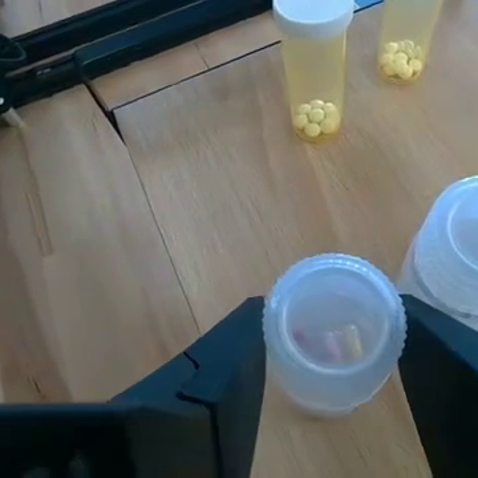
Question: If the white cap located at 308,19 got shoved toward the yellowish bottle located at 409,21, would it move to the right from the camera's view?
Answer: yes

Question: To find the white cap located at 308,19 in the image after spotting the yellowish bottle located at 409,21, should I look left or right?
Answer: left

